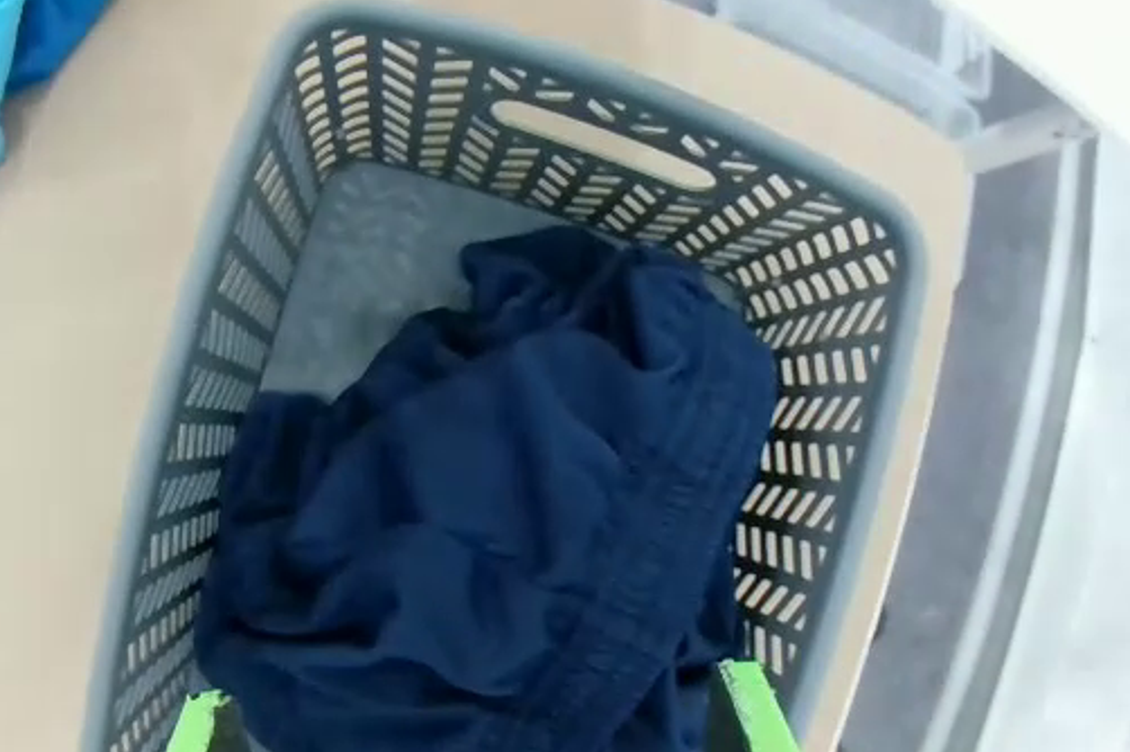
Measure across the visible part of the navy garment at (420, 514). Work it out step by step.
Physical size ≈ 18.5 cm
Edge pixels: (224, 478), (730, 571)
Size in the image = √((730 - 224)² + (571 - 478)²) = 514 px
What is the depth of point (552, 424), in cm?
24.2
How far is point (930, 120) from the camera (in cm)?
128.3
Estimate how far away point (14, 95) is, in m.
0.302
